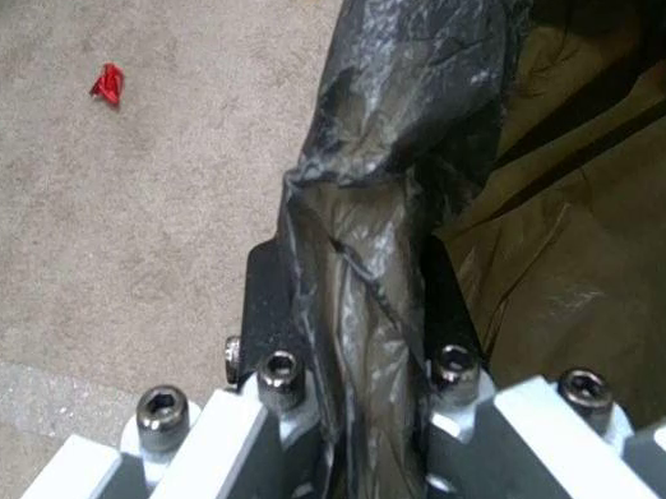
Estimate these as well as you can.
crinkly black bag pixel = (428, 28)
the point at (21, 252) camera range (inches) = 23.1
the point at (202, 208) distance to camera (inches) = 24.2
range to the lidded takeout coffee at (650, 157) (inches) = not in frame
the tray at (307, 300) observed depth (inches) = no tray visible
